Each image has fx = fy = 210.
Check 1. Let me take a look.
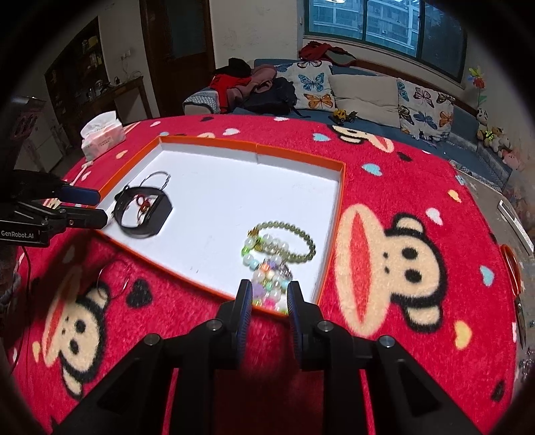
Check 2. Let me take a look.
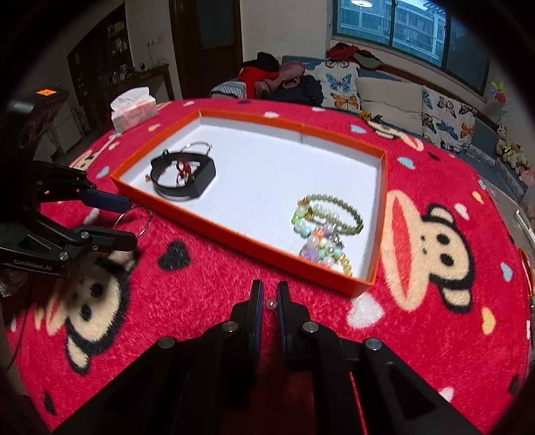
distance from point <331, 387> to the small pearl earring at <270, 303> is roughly 10.0cm
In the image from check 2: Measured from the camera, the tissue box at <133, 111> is 35.1cm away.
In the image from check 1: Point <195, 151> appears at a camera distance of 29.1cm.
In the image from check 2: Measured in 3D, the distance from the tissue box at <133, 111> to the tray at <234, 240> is 46.0cm.
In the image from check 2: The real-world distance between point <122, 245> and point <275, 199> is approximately 14.8cm.
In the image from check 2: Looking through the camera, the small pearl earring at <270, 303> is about 14.2cm away.
